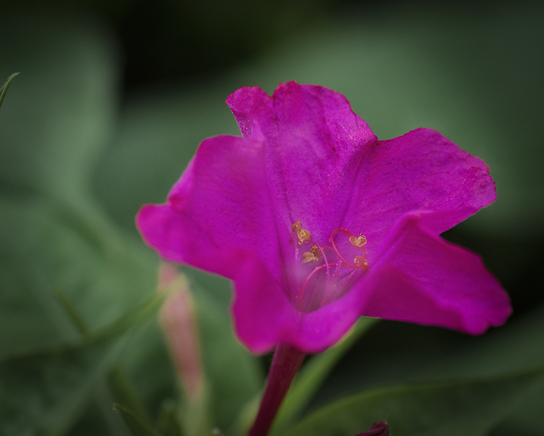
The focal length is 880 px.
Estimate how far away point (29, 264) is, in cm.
7.7
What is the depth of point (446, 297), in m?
0.056
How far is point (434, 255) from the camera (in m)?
0.057
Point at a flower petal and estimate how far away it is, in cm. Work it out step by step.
Location: (305, 149)
Opposite edges: (278, 85), (338, 226)
Apparent size = sqrt((338 - 278)^2 + (226 - 85)^2) = 153 px
Actual size ≈ 1.1 cm
Depth = focal length * actual size / apparent size = 880 * 1.1 / 153 = 6.3 cm
